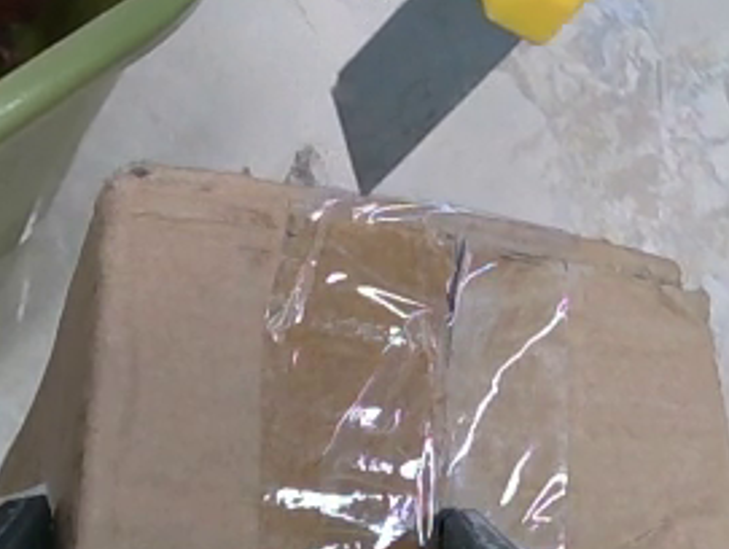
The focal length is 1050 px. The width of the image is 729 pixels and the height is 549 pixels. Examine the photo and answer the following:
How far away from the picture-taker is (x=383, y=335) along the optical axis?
0.148 metres

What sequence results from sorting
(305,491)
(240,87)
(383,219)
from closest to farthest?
(305,491), (383,219), (240,87)

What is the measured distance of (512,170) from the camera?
1.516ft

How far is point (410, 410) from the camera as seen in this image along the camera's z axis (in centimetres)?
14.5

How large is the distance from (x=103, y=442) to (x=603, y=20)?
1.462 ft

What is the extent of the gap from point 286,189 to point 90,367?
0.040 m

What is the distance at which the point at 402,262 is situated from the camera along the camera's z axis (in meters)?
0.155

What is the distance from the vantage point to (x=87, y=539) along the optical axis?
0.392 feet

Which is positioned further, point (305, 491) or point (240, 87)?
point (240, 87)

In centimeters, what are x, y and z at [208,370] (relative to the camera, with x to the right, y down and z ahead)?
(-2.0, 1.3, 13.5)

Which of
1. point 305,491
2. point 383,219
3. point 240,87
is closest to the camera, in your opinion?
point 305,491

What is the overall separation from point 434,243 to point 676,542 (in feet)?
0.188

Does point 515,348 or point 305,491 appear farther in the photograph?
point 515,348

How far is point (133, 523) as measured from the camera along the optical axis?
12.3 cm

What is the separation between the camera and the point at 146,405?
0.130m

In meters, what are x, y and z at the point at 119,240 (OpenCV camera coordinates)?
(-0.033, -0.004, 0.138)

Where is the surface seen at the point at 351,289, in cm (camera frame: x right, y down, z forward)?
(-0.2, 0.2, 14.9)

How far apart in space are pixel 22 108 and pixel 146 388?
9.1 cm

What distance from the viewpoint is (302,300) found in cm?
14.5

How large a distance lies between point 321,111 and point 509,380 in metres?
0.292

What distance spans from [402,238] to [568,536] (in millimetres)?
49

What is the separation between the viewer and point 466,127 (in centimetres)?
46.1
